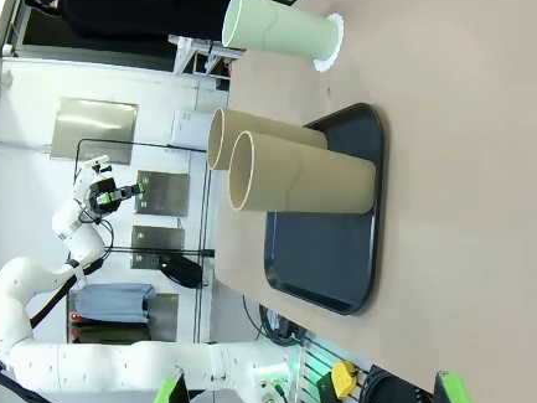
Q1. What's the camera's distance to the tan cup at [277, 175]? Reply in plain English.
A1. Its depth is about 44.6 centimeters.

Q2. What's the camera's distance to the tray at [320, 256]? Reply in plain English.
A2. Its depth is about 63.5 centimeters.

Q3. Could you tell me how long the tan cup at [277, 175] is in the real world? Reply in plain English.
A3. I'd put the tan cup at [277, 175] at 16.5 centimeters.

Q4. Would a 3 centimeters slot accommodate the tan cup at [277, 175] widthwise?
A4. No.

